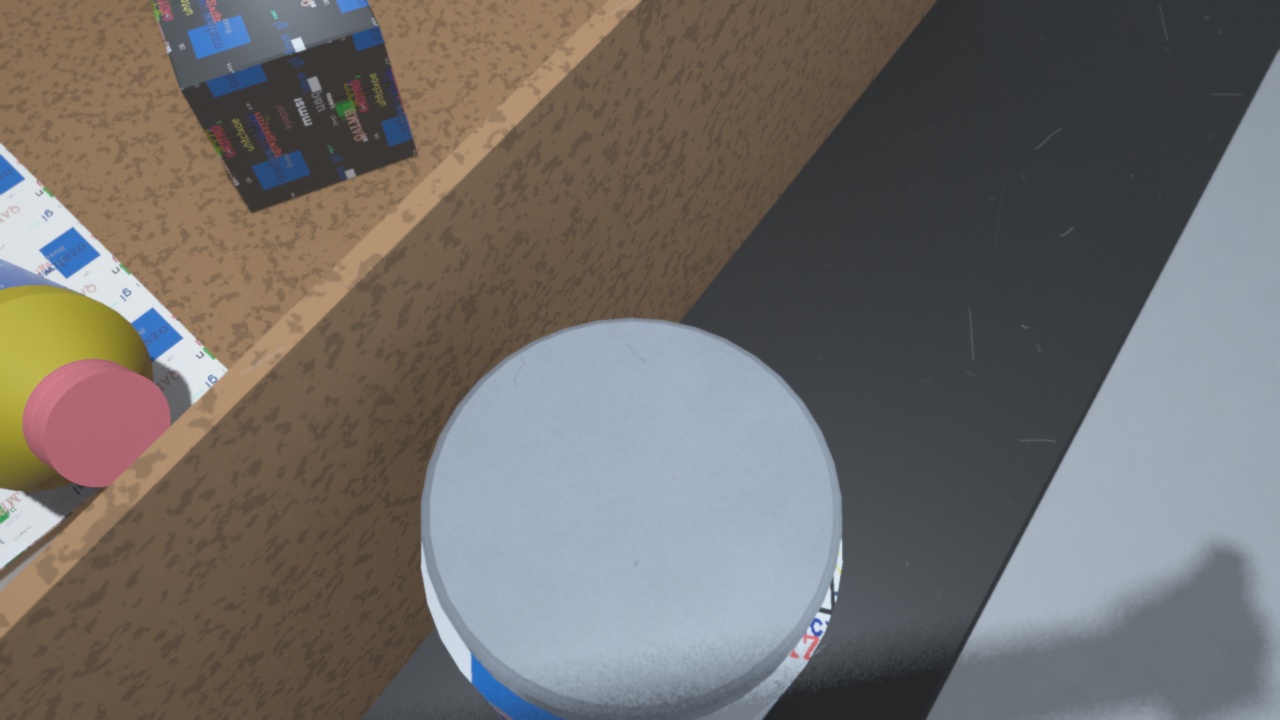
camera range to the bottle @ (70, 387)	0.232 meters
d(the bottle @ (70, 387), the spot at pixel (790, 495))	0.173 meters
the jar @ (631, 528) depth	0.177 meters
